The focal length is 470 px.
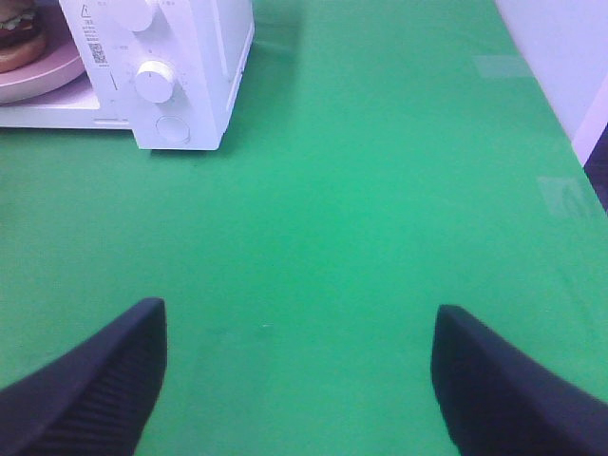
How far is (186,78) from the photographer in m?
0.46

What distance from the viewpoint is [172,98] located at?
0.48 meters

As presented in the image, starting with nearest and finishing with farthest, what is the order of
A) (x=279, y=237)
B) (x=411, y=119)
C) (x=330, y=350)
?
(x=330, y=350) < (x=279, y=237) < (x=411, y=119)

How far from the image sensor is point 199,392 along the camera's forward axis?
0.36 meters

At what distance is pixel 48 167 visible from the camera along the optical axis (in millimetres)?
547

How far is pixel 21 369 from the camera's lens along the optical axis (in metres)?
0.38

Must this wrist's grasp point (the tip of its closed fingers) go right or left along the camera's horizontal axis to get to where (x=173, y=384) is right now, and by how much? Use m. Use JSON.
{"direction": "left", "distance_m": 0.102}

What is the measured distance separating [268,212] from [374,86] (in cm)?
25.5

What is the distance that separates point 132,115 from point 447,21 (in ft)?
1.66

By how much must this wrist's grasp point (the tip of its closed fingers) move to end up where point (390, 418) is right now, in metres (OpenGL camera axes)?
(0.062, -0.118, -0.224)

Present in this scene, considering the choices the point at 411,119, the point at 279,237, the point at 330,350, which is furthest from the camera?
the point at 411,119

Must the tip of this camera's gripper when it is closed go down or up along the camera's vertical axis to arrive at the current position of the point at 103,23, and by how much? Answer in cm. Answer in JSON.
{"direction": "up", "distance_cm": 19.7}

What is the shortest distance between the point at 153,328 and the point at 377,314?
1.051ft

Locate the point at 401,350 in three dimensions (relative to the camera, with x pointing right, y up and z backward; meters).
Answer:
(0.077, -0.110, -0.379)

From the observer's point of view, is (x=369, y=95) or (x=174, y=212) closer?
(x=174, y=212)

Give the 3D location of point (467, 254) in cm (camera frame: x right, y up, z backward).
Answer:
(15.0, -4.0, -44.0)

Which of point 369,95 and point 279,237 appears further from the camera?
point 369,95

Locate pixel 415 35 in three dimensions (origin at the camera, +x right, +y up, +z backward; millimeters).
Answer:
(165, 262, -714)

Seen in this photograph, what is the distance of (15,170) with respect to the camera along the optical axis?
1.795 ft

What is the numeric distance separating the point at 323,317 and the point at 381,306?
0.05 metres

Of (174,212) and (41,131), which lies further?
(41,131)

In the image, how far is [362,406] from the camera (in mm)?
351

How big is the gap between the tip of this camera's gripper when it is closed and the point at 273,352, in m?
0.28

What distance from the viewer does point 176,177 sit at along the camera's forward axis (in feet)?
1.73

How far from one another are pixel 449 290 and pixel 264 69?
0.41 metres

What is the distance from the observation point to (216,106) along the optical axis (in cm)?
50.4

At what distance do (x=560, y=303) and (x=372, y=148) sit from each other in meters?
0.25
